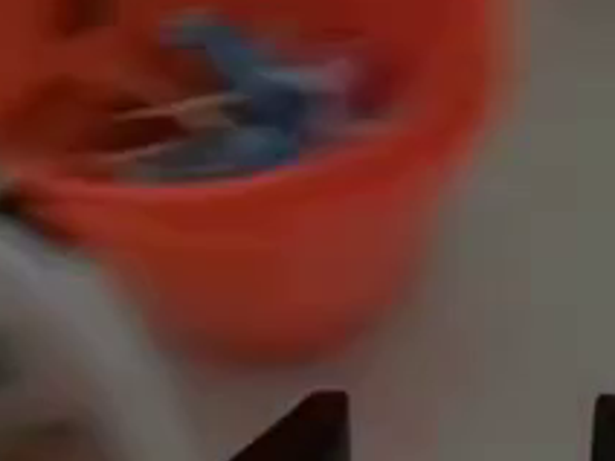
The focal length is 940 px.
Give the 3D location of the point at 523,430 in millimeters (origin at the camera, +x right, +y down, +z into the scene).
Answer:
(65, 60, 273)

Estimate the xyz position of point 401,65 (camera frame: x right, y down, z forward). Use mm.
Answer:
(30, -51, 293)

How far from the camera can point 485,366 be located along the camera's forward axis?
0.28 meters

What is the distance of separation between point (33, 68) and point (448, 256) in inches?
5.49

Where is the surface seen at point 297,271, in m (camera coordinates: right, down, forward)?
(-0.002, 0.010, 0.237)

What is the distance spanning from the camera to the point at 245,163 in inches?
11.24

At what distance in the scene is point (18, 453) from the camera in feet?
0.75

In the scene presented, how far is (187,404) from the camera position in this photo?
0.951ft

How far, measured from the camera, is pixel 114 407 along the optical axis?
0.17 m

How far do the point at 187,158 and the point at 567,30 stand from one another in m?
0.16

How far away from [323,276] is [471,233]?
8.1 centimetres

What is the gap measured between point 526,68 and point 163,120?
136mm

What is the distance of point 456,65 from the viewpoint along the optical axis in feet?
0.66

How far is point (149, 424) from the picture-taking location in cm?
16.8

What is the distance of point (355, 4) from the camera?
0.979 ft

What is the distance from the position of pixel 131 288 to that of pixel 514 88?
0.16m

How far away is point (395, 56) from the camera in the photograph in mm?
296
